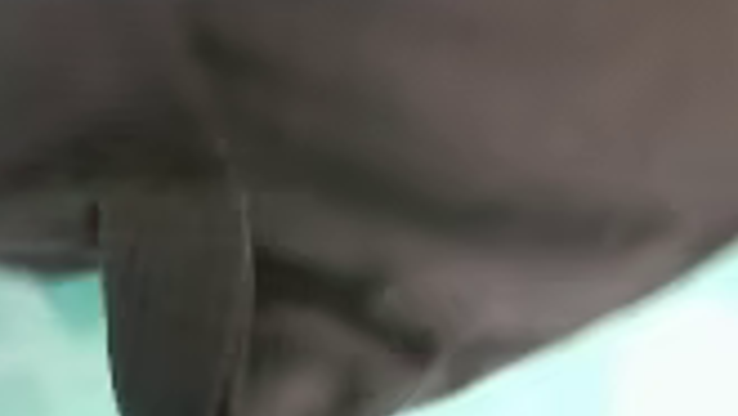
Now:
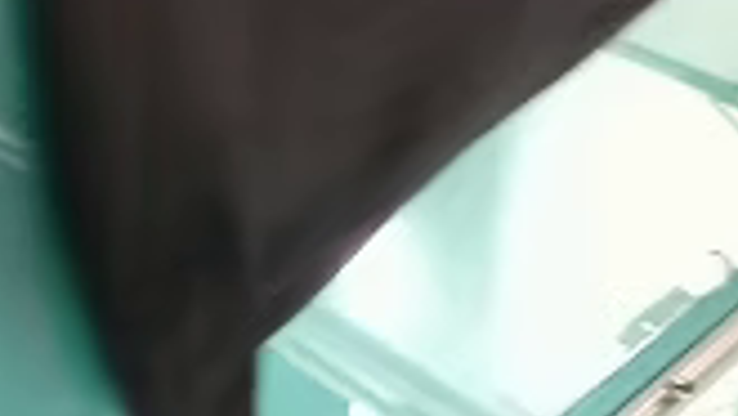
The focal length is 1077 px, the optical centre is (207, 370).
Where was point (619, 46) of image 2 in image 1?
[513, 374]
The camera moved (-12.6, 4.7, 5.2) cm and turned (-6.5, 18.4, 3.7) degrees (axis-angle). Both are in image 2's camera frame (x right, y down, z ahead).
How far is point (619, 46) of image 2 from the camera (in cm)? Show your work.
In image 1: (513, 374)
Lens distortion: small
With the camera's turn undone = (513, 374) rotated by (6.5, -18.4, -3.7) degrees = (156, 244)
Shift in x = 156 - 619 = -463 px
Pixels from centre = 156 - 207 = -51 px
Depth = (focal length × move right - pixels from centre × move ahead) / shift = (1077 × (-12.6) - (-51) × 5.2) / (-463) = (-13570.2 - (-265.2)) / (-463) = -13305 / (-463) = 28.7 cm
